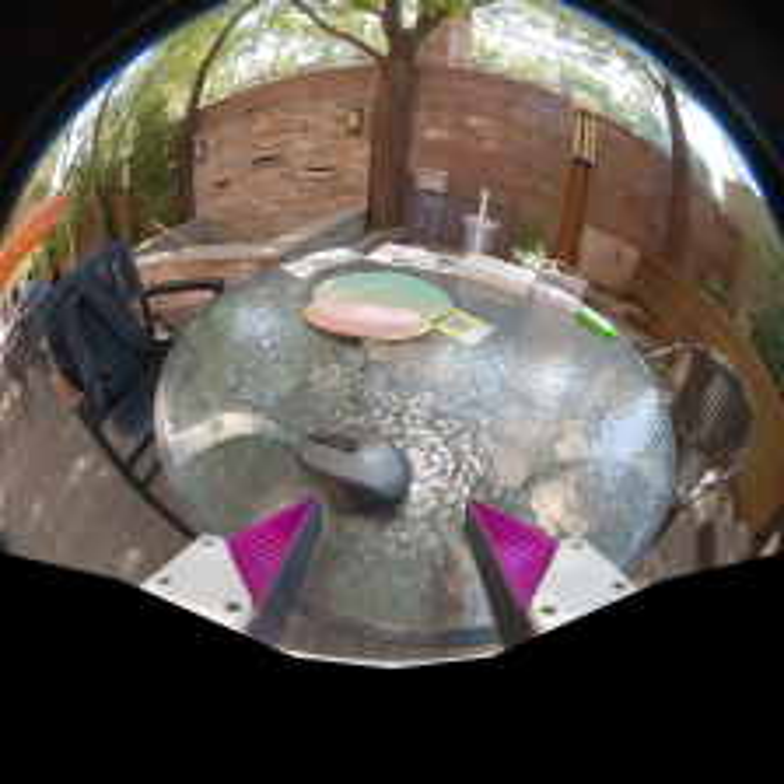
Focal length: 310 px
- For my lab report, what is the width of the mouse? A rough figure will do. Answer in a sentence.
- A grasp on the mouse requires a jaw opening of about 6 cm.
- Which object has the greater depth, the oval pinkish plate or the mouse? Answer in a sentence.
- Of the oval pinkish plate and the mouse, the more remote from the camera is the oval pinkish plate.
